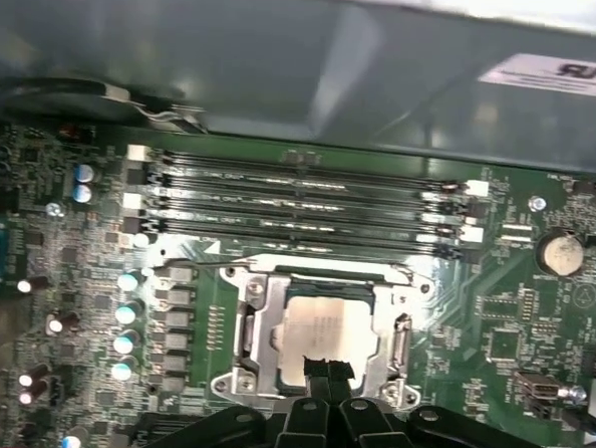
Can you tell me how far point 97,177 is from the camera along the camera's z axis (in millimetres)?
182

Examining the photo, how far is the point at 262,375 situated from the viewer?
0.615ft

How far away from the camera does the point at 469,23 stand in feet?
0.22

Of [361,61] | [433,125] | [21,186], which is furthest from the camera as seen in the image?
[21,186]

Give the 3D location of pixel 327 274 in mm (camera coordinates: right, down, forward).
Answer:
(14, 24, 190)

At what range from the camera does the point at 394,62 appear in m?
0.09

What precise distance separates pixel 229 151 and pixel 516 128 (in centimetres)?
11.8

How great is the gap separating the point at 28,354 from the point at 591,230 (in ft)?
0.93

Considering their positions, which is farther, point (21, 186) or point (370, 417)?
point (21, 186)

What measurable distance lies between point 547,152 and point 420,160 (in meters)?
0.05

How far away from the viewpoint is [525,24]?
6.4 cm

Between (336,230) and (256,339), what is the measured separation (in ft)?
0.21

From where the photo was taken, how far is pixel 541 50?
0.07 m

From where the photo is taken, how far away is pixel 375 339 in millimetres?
190

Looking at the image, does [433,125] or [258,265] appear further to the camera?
[258,265]

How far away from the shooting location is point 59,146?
18.3cm

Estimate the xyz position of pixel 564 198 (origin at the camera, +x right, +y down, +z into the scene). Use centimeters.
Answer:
(13.4, -1.3, 19.7)

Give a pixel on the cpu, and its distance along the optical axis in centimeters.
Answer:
(324, 325), 18.6 centimeters
